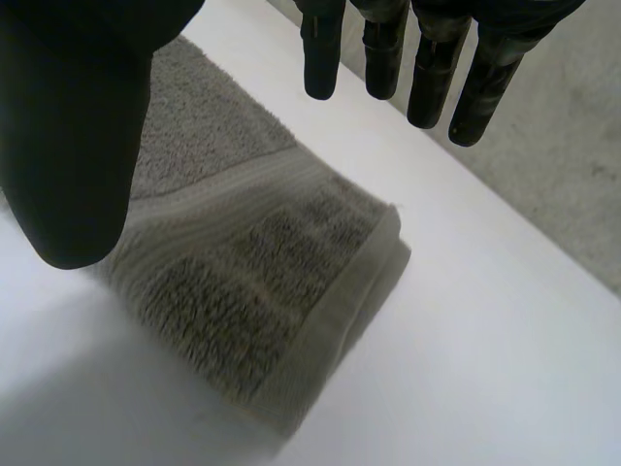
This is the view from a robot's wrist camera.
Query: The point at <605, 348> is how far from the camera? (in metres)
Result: approx. 0.451 metres
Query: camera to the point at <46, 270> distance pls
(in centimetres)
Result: approx. 25.5 centimetres
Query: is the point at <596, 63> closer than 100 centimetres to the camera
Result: yes
